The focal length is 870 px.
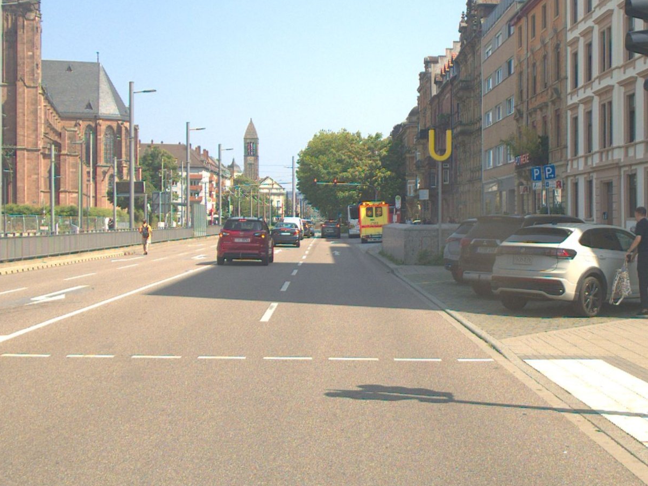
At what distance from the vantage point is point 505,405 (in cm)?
706

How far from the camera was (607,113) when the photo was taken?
4142 centimetres

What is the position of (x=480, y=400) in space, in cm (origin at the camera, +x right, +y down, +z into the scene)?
(131, 126, 724)

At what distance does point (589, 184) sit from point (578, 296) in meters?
33.4

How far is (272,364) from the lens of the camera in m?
9.19

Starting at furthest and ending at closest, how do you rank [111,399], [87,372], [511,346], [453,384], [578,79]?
[578,79] > [511,346] > [87,372] > [453,384] > [111,399]

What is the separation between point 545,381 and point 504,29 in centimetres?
6131

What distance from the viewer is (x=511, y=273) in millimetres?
14265

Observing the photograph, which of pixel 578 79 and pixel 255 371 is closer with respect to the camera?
pixel 255 371

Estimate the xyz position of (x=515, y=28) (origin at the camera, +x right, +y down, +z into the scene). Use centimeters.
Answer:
(1373, -1463, 6098)

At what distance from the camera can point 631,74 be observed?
38.5m

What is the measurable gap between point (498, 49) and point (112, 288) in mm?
53857

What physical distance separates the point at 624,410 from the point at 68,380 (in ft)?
16.2

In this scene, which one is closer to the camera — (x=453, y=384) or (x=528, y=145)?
(x=453, y=384)

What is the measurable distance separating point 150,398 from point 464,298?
34.2 ft

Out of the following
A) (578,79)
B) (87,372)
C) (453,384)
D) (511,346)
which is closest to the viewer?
(453,384)

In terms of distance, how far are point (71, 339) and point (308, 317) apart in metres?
3.92

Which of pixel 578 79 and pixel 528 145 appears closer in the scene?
pixel 578 79

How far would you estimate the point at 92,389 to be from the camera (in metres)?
7.71

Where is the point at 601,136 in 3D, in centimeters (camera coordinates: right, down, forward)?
(1385, -503, 4235)

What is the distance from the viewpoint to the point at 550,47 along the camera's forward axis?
170 feet

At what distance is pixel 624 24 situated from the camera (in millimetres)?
39057

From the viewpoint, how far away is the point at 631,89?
38425 millimetres
